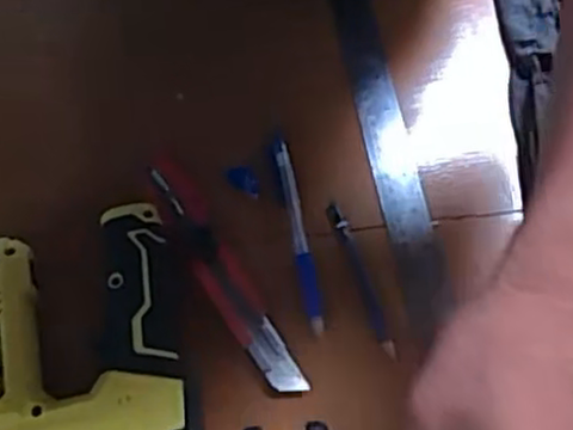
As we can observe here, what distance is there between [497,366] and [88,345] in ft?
0.861

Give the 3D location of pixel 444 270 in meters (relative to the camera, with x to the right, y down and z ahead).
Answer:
(0.099, 0.034, 0.534)

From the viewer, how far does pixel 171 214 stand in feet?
1.752

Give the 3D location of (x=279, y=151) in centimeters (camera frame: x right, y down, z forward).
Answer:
(-0.4, -4.3, 55.1)

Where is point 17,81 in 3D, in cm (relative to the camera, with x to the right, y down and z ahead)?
(-19.2, -9.4, 57.3)

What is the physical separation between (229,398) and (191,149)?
0.162 m

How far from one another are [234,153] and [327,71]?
0.093 m

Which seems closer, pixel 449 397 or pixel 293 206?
pixel 449 397

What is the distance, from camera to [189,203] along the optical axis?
21.13 inches

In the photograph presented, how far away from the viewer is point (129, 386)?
0.458 metres

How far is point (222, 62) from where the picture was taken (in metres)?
0.580

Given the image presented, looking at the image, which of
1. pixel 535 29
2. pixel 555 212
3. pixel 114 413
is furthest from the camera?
pixel 535 29

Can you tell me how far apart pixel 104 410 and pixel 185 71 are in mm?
242

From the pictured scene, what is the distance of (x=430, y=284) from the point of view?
0.528m

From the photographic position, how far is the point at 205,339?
512 millimetres

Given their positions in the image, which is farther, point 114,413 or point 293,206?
point 293,206

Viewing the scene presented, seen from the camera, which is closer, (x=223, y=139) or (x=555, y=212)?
(x=555, y=212)

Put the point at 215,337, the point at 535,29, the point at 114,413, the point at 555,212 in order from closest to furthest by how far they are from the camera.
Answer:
the point at 555,212 → the point at 114,413 → the point at 215,337 → the point at 535,29

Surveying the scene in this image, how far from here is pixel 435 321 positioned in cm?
51.7

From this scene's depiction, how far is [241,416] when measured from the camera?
1.642ft

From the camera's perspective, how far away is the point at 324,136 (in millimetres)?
562

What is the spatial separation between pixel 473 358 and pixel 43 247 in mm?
301

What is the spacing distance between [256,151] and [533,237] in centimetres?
25.2
